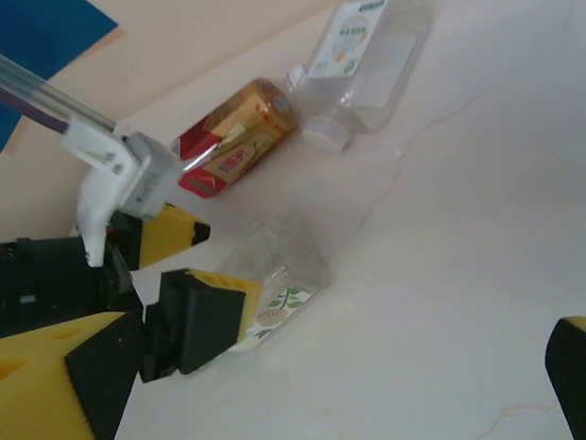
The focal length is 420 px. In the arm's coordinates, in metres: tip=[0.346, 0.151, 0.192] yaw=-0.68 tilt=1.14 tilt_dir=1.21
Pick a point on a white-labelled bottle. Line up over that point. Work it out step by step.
White-labelled bottle: pixel (366, 48)
Going straight down, the gripper lands at: (535, 403)
Offset right in the image ≈ -0.061 m
Offset up in the image ≈ 0.267 m
Image right, in the arm's axes = (cos(yaw), sin(yaw)) = (cos(-0.68), sin(-0.68)) = (0.778, -0.629)
Image up, in the arm's axes = (-sin(yaw), cos(yaw)) = (0.629, 0.778)
Move = offset right * image right + offset up * image up = -0.061 * (0.778, -0.629) + 0.267 * (0.629, 0.778) = (0.120, 0.246) m
New position = tip + move = (0.346, 0.151) + (0.120, 0.246) = (0.466, 0.397) m
Length of the move = sqrt(0.120^2 + 0.246^2) = 0.274 m
Lined up to begin with (within 0.02 m)? 0.274 >= 0.02, so no
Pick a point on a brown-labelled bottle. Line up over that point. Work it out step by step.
Brown-labelled bottle: pixel (234, 144)
Going straight down, the gripper lands at: (535, 403)
Offset right in the image ≈ -0.221 m
Offset up in the image ≈ 0.240 m
Image right, in the arm's axes = (cos(yaw), sin(yaw)) = (cos(-0.68), sin(-0.68)) = (0.778, -0.629)
Image up, in the arm's axes = (-sin(yaw), cos(yaw)) = (0.629, 0.778)
Move = offset right * image right + offset up * image up = -0.221 * (0.778, -0.629) + 0.240 * (0.629, 0.778) = (-0.021, 0.326) m
New position = tip + move = (0.346, 0.151) + (-0.021, 0.326) = (0.325, 0.477) m
Length of the move = sqrt((-0.021)^2 + 0.326^2) = 0.327 m
Lined up to begin with (within 0.02 m)? 0.327 >= 0.02, so no
